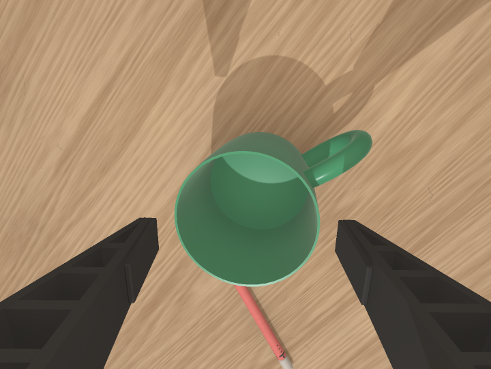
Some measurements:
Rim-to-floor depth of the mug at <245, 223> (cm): 6.2
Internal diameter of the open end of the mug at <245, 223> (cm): 6.8
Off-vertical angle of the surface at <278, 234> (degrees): 3
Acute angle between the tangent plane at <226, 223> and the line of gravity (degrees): 3
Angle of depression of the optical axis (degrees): 70
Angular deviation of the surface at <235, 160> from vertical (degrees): 90
